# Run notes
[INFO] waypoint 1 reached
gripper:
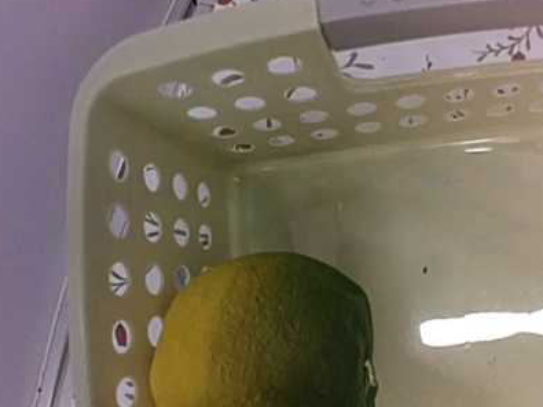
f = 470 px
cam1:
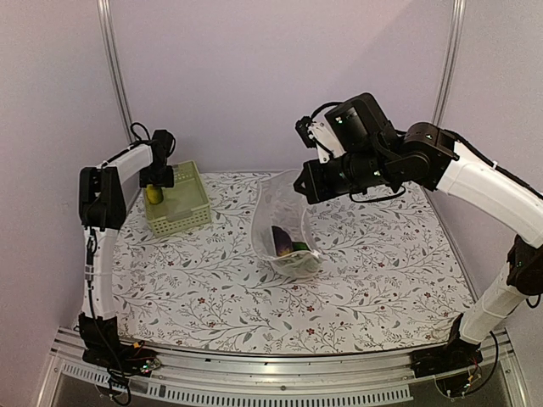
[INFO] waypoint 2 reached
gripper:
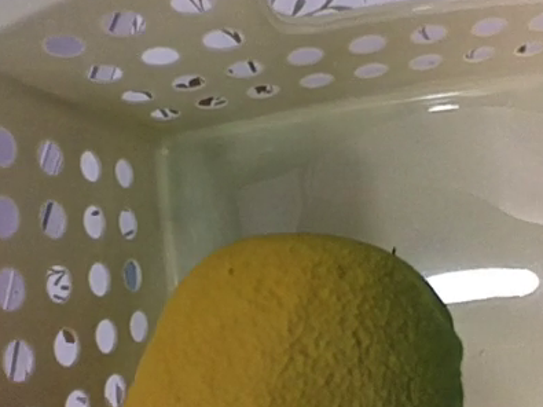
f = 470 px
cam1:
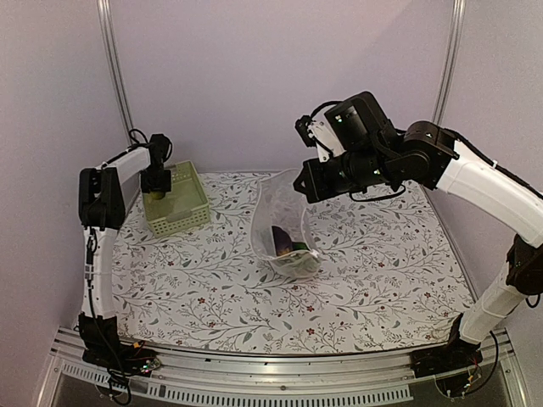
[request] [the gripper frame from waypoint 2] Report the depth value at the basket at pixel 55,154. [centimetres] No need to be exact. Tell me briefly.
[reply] That's 11 centimetres.
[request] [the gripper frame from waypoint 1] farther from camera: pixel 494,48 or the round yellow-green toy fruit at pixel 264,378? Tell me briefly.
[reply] I'd go with pixel 494,48.
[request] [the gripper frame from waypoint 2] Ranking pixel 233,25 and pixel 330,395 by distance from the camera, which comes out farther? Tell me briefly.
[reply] pixel 233,25
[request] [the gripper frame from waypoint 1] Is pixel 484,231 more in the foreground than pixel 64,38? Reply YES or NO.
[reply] YES
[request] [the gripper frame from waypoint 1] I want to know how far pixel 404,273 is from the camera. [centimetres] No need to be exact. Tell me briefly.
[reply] Maybe 16 centimetres.
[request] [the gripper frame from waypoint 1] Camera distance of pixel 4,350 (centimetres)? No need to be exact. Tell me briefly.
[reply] The depth is 22 centimetres.
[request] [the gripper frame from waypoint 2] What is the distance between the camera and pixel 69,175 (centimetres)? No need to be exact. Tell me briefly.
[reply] Approximately 11 centimetres.
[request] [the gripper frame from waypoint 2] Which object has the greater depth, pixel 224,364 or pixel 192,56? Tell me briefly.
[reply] Probably pixel 192,56.
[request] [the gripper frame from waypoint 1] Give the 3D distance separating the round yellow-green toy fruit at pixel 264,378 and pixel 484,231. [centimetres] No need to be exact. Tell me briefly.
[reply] It's about 9 centimetres.
